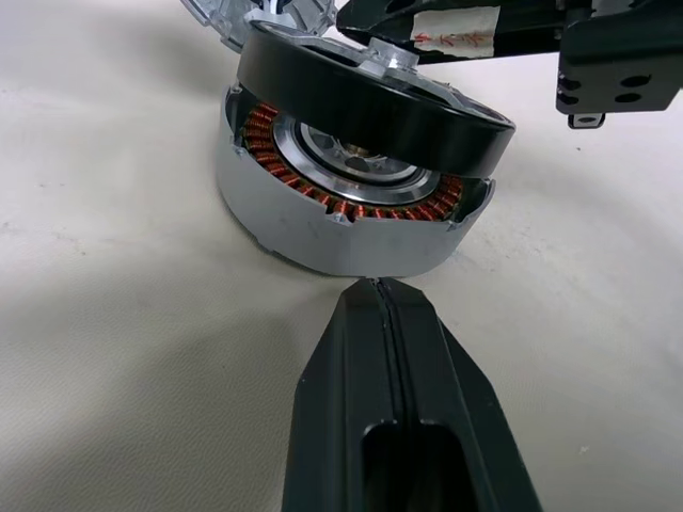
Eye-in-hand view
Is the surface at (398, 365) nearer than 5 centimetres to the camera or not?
no

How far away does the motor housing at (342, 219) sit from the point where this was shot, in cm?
11.1 centimetres.

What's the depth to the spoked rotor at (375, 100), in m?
Approximately 0.093 metres.

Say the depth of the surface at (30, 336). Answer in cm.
9.3 centimetres from the camera.

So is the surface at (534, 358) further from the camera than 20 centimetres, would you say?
no

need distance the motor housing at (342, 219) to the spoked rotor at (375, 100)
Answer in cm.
My estimate is 3.1 centimetres.

